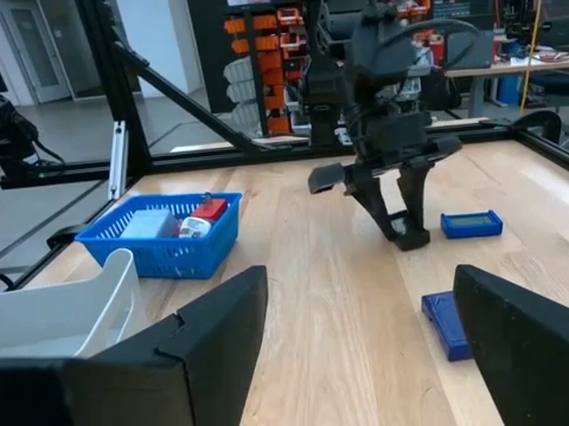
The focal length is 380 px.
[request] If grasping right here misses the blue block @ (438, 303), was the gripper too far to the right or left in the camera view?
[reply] left
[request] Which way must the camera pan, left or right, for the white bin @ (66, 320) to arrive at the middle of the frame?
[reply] left
